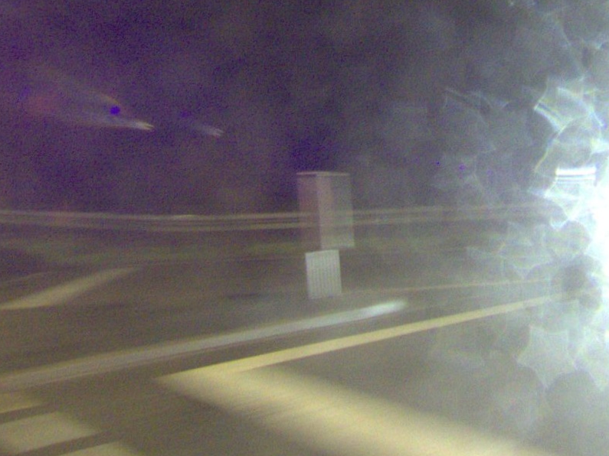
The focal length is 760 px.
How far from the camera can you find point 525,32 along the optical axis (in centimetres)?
3593

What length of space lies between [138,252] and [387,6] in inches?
963

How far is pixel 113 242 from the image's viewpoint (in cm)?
1551

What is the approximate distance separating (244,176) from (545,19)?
20513 millimetres

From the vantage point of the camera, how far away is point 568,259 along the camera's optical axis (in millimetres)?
11005

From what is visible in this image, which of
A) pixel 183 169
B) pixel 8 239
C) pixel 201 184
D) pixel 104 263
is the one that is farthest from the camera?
pixel 183 169

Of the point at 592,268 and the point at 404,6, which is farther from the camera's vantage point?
the point at 404,6

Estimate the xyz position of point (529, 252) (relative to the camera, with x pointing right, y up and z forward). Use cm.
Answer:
(377, -39, 1252)

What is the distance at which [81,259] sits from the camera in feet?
47.0

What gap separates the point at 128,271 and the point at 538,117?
30362mm

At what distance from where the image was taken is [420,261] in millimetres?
11895

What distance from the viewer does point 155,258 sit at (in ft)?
45.8

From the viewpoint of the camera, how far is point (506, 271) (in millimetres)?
9776

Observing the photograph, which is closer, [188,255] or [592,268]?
[592,268]

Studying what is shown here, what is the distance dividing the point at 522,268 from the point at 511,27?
28766mm

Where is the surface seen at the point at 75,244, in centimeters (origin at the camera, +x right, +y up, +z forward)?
(-460, -28, 1596)

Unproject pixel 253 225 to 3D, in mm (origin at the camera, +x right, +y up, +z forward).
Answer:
(-932, 64, 14442)

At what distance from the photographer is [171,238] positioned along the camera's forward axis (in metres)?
16.0

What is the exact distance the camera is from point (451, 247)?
1439cm

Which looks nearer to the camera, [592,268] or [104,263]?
[592,268]

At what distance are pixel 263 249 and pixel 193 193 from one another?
5585mm

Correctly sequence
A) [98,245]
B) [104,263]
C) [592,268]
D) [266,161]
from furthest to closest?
[266,161], [98,245], [104,263], [592,268]

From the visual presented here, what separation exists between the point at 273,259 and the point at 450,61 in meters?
26.1
